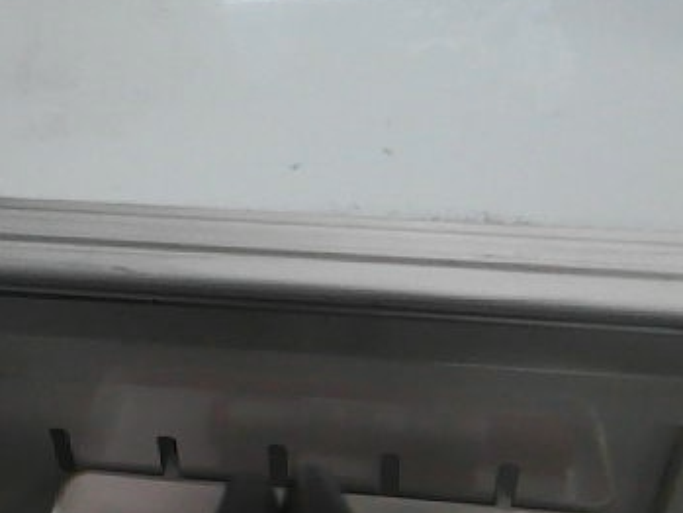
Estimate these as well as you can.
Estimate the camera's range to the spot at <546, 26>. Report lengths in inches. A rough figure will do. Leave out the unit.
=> 9
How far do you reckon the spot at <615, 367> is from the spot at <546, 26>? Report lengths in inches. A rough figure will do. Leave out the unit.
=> 4
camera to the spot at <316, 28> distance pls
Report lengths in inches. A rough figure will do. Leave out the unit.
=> 9
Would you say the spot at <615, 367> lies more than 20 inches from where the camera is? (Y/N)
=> N
